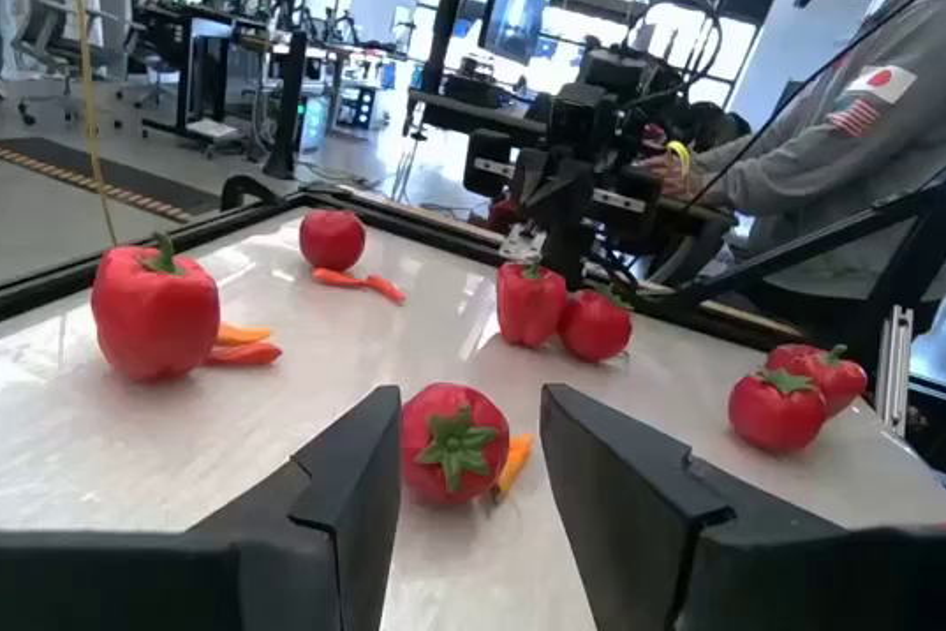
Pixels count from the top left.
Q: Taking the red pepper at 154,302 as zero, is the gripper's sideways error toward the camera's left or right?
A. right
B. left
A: A
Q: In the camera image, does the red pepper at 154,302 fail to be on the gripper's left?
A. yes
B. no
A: B
